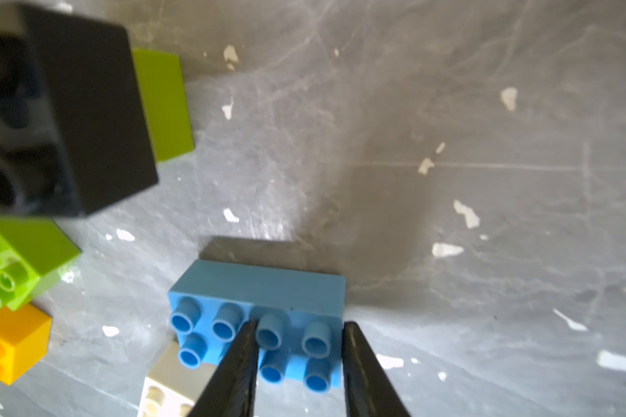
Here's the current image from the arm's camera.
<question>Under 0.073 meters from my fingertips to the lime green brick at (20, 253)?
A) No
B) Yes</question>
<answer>A</answer>
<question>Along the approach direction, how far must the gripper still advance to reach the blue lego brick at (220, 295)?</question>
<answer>0.7 centimeters.</answer>
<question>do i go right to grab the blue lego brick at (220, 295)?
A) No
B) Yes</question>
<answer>A</answer>
